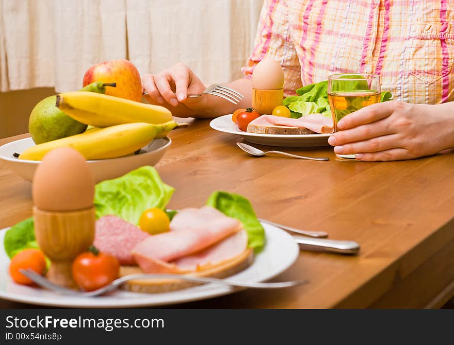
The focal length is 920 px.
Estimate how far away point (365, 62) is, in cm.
162.5
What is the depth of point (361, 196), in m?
1.03
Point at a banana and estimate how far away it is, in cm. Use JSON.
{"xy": [104, 140], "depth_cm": 101.3}
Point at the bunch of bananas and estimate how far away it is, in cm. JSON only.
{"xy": [107, 125], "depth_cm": 105.6}
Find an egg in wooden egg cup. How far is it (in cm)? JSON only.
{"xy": [64, 211], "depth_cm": 72.6}
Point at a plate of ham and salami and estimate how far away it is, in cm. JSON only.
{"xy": [280, 125], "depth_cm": 129.0}
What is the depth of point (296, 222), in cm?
94.6
